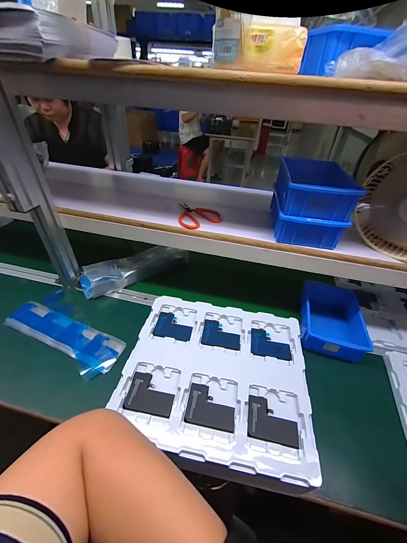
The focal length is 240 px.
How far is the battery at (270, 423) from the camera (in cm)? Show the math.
Opposite edges: (250, 395), (298, 449)
Physical span ≈ 11.3 cm
Span in the image = √((298 − 250)² + (449 − 395)²) = 72 px
Depth = focal length × physical span / span in the image = 240 × 11.3 / 72 = 37.7 cm
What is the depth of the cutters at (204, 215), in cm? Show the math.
Opposite edges: (180, 214), (220, 222)
Physical span ≈ 9.7 cm
Span in the image = √((220 − 180)² + (222 − 214)²) = 41 px
Depth = focal length × physical span / span in the image = 240 × 9.7 / 41 = 56.8 cm
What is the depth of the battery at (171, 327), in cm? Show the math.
Opposite edges: (156, 323), (192, 330)
Physical span ≈ 7.7 cm
Span in the image = √((192 − 156)² + (330 − 323)²) = 37 px
Depth = focal length × physical span / span in the image = 240 × 7.7 / 37 = 49.9 cm
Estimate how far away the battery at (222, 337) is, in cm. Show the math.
Opposite edges: (202, 331), (239, 338)
Physical span ≈ 7.7 cm
Span in the image = √((239 − 202)² + (338 − 331)²) = 38 px
Depth = focal length × physical span / span in the image = 240 × 7.7 / 38 = 48.6 cm
